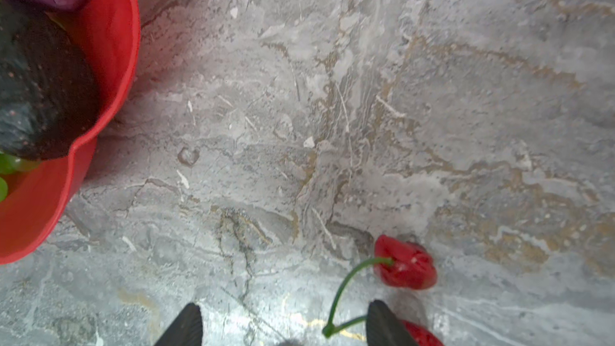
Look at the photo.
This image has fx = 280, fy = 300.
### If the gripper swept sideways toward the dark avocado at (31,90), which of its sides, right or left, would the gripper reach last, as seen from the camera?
left

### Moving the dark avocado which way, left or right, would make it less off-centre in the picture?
right

